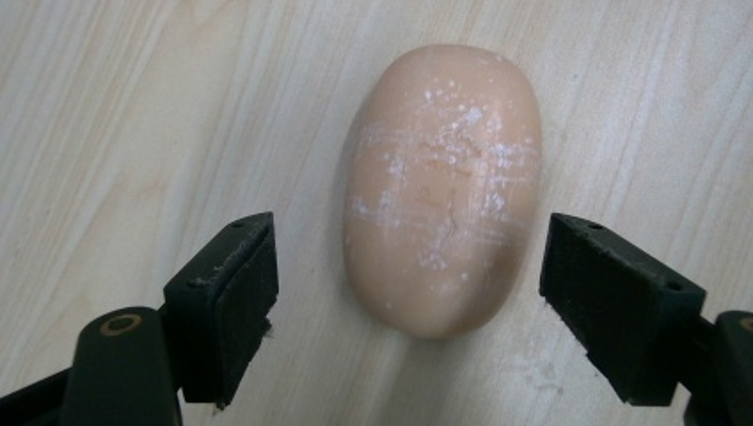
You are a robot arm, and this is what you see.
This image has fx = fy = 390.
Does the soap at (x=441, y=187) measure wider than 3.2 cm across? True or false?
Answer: true
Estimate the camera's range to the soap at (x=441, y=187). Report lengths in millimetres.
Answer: about 110 mm
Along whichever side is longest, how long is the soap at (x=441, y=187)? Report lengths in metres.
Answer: about 0.089 m
